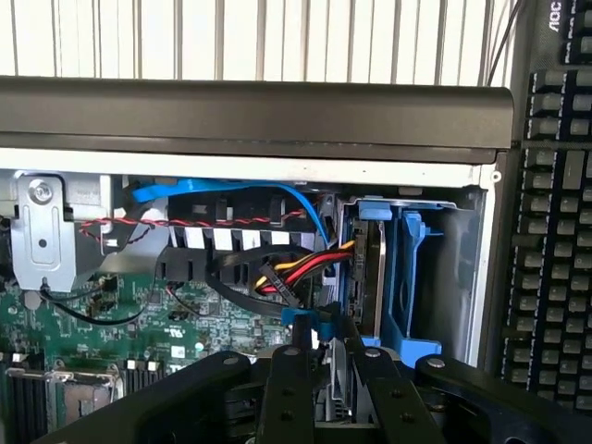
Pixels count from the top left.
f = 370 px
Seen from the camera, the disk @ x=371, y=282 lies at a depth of 20.1 cm.
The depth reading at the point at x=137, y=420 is 7.5 cm.
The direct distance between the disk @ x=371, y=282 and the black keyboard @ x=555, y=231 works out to 21.3 cm.
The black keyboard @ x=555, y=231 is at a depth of 30.9 cm.
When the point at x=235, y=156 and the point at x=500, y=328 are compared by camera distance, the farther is the point at x=500, y=328.
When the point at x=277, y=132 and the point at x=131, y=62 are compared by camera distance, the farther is the point at x=131, y=62.
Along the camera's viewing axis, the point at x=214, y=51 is 34.6 cm out.
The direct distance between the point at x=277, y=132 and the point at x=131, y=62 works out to 25.9 cm.
